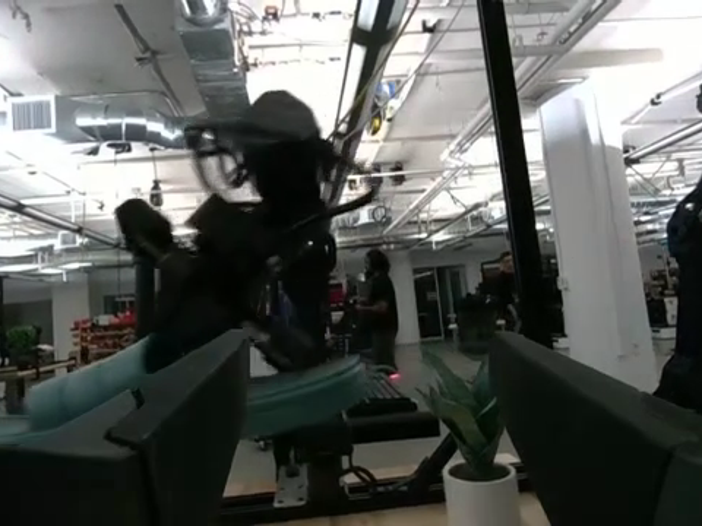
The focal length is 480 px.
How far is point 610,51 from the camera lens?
11.713ft

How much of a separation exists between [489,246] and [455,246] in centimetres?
39.9

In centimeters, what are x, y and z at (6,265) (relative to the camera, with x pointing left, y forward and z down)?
(375.3, 493.8, 2.3)

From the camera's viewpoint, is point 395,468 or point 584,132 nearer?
point 395,468

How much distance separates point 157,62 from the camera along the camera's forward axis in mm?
3137

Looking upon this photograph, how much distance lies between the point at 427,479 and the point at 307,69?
9.984 feet

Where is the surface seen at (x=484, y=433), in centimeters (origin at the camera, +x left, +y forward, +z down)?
(-17.6, 63.1, 22.6)

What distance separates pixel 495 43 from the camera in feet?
2.590

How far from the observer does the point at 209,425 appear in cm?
7.8

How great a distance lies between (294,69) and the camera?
3246 millimetres

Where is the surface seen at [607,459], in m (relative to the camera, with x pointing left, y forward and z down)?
(-0.037, 0.070, 0.029)

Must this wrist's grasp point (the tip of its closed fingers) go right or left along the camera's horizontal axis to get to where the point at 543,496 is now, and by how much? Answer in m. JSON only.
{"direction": "right", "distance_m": 0.030}

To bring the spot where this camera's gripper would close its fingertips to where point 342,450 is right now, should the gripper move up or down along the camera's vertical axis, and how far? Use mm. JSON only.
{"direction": "down", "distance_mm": 279}

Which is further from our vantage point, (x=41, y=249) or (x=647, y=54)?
(x=41, y=249)

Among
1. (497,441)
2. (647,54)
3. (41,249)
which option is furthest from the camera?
(41,249)

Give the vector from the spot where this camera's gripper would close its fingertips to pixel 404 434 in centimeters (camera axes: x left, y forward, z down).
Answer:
(-11.6, 97.4, 37.3)

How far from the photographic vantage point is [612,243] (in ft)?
12.024

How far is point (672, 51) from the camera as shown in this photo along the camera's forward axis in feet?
11.837

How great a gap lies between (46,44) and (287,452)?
3206mm

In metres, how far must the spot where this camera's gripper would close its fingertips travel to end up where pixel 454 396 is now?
0.567

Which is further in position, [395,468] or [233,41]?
[233,41]

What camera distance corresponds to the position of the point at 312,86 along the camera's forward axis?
3483 millimetres

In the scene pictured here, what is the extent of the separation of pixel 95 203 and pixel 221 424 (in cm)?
585.2

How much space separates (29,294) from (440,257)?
458.9 cm

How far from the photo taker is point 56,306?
5013mm

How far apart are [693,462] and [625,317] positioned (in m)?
4.142

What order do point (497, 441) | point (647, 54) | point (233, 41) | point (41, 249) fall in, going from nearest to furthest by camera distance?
point (497, 441), point (233, 41), point (647, 54), point (41, 249)
